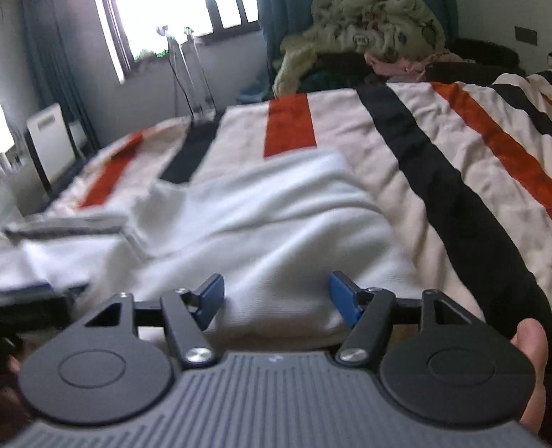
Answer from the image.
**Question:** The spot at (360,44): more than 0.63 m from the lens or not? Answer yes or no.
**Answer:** Yes

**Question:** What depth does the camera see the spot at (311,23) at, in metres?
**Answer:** 1.23 m

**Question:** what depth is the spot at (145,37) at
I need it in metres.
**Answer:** 1.36 m

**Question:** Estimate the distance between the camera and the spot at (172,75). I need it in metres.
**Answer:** 1.46 m

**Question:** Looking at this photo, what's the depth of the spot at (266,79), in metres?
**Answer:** 1.39 m

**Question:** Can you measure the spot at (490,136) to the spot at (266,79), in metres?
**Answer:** 1.34 m

